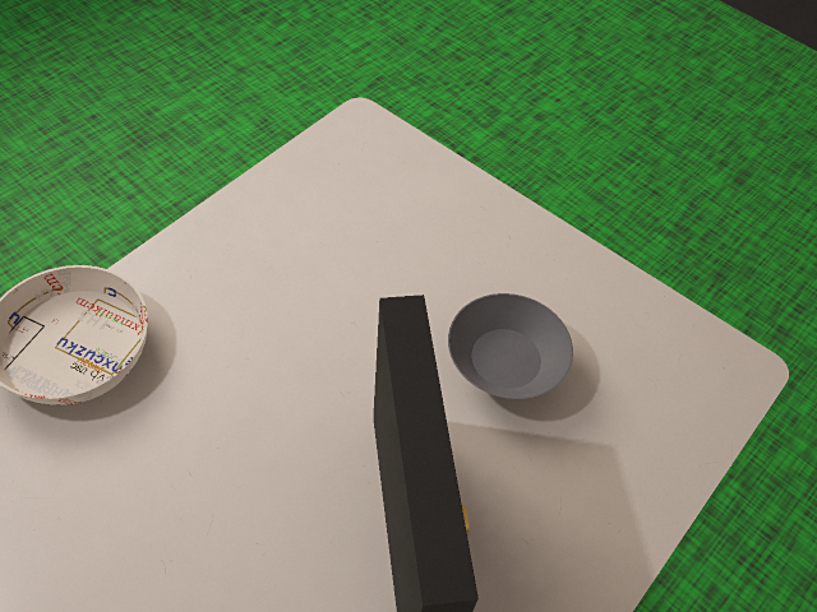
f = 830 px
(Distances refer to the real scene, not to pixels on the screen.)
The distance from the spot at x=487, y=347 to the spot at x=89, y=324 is 28.8 cm.
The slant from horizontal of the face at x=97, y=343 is 0°.
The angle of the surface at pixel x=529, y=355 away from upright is 90°.
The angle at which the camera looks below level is 54°.
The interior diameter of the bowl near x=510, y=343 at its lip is 8.7 cm.
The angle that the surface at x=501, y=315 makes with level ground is 44°.
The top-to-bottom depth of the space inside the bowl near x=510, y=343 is 1.9 cm.
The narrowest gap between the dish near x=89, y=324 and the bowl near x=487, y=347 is 20.9 cm.
